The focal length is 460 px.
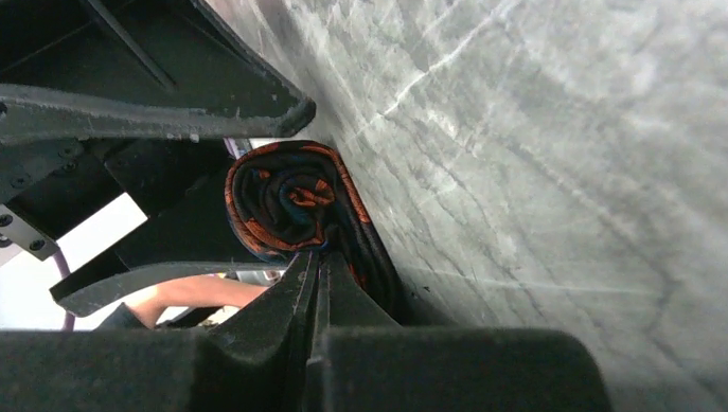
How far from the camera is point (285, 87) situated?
0.389 feet

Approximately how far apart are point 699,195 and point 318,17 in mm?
86

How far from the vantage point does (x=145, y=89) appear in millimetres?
119

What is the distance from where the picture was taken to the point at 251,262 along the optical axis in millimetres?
185

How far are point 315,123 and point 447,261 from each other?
2.91 inches

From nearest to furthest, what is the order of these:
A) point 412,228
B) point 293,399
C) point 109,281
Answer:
1. point 293,399
2. point 412,228
3. point 109,281

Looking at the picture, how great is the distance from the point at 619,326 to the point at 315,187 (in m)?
0.10

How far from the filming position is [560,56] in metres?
0.04

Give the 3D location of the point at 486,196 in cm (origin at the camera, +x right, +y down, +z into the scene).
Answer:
(1.8, -0.1, 6.8)

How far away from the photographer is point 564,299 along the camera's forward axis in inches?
2.36

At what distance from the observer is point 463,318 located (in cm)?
9.5

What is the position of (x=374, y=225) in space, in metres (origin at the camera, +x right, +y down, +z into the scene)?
(0.003, 0.005, 0.129)

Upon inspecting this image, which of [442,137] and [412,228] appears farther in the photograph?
[412,228]

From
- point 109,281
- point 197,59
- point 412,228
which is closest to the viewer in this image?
point 412,228

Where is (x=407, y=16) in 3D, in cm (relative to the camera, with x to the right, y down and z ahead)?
(0.6, -2.8, 6.7)

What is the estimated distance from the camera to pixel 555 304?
0.06 m

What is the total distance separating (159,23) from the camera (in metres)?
0.13

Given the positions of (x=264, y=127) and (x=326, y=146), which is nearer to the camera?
(x=264, y=127)

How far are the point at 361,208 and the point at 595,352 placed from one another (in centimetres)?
8.1

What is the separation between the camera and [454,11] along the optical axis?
0.186ft

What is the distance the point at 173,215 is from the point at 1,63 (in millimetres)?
95

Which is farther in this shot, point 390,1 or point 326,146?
point 326,146

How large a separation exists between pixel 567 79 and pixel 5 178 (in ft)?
0.59
